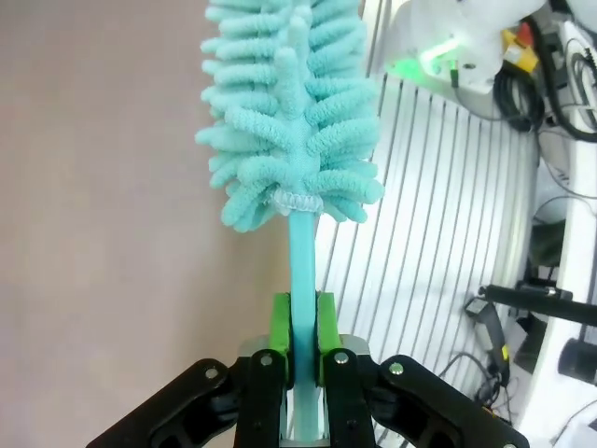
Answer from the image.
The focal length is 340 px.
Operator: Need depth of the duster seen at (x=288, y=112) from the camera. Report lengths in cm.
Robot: 12.1 centimeters from the camera.
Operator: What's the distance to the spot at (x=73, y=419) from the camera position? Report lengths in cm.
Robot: It's roughly 24.9 centimeters from the lens.
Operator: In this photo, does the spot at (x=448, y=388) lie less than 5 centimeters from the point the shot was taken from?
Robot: no
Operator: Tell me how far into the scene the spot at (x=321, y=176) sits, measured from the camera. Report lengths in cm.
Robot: About 12.7 centimeters.
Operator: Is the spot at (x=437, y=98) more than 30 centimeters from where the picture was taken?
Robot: yes
